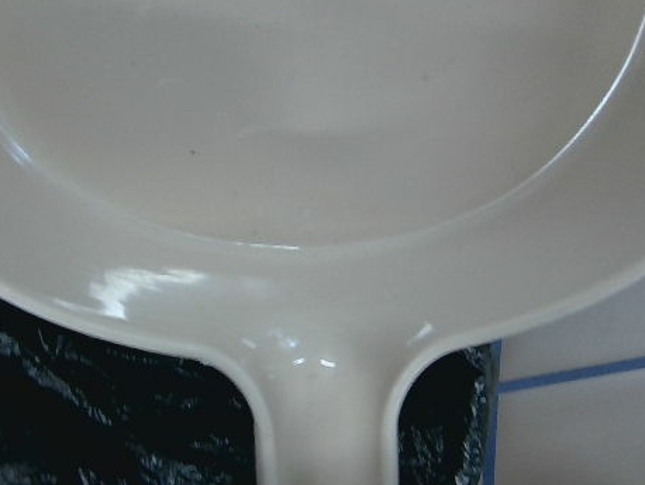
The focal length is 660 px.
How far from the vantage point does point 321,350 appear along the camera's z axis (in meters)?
0.160

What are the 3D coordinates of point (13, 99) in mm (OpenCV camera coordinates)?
(-95, -44, 199)

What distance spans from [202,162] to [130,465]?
7.05 inches

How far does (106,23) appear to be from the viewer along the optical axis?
0.200 meters

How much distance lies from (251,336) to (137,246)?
0.188ft

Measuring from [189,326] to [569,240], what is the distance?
0.104 m

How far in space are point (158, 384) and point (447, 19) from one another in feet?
0.672

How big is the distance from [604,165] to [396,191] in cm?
6.0

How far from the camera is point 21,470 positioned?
0.979ft

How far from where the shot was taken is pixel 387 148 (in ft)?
0.683

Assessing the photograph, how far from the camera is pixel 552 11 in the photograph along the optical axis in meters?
0.207

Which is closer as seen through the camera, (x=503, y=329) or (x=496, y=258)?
(x=503, y=329)

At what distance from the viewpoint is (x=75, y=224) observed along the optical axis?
19.0 centimetres

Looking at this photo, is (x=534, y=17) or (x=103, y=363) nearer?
(x=534, y=17)

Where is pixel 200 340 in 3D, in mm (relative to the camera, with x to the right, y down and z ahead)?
(-29, 23, 155)

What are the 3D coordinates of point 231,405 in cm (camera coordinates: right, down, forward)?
(-4.5, 8.0, 31.8)

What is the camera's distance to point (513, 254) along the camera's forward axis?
19.0 cm

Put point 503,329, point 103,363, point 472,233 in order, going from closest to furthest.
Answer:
point 503,329 < point 472,233 < point 103,363

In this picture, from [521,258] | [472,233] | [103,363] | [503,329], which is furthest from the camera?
[103,363]

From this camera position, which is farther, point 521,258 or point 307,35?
point 307,35

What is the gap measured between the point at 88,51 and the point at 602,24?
0.156m

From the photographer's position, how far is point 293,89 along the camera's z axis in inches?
8.25

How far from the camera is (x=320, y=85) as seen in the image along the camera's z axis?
0.210m
